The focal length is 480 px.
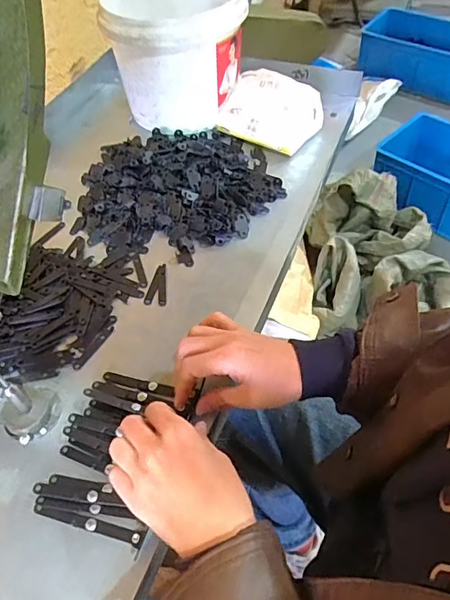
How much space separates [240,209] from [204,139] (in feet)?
0.51

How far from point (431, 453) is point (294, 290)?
1.12 metres

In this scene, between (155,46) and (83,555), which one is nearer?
(83,555)

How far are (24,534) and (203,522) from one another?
0.518 ft

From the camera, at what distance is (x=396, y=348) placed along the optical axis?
37.0cm

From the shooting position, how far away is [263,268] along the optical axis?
0.51 metres

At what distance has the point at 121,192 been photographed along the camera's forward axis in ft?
1.93

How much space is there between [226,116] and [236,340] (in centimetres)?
39.4

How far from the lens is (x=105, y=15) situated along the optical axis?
586 millimetres

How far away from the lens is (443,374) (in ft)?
0.94

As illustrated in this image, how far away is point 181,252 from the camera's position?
0.53 meters

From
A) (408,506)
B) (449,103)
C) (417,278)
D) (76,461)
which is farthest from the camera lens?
(449,103)

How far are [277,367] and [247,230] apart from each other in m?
0.21

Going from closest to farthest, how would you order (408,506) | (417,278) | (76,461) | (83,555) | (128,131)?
(408,506) < (83,555) < (76,461) < (128,131) < (417,278)

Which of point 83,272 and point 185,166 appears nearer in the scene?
point 83,272

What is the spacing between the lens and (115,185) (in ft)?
1.97

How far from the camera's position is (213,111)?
652 mm

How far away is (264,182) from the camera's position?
1.947ft

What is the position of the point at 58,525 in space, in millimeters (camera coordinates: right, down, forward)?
(-125, 169, 363)

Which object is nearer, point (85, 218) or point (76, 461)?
point (76, 461)

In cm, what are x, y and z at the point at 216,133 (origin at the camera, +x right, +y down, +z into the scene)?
(-1.2, -23.2, 66.6)

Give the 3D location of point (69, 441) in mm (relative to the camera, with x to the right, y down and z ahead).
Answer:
(-129, 118, 400)

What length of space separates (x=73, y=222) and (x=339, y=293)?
91.6cm
